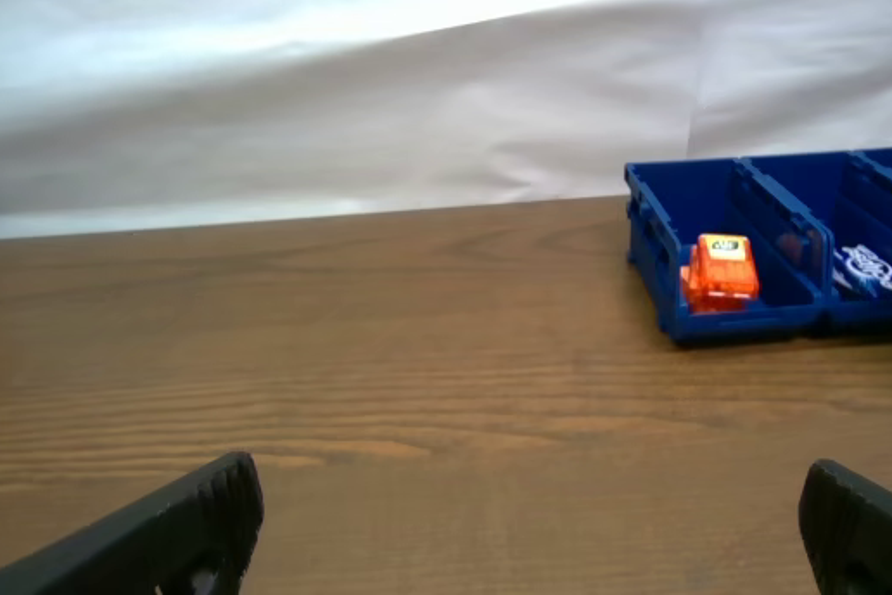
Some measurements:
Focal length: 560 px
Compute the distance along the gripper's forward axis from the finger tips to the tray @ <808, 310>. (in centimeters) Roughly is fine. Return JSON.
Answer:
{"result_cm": 26}
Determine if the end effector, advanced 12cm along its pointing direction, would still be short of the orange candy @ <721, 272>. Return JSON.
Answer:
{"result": true}
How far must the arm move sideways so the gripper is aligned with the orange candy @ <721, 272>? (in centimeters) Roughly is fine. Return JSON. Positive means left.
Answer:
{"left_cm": -12}
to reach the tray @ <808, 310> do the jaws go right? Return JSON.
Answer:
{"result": true}
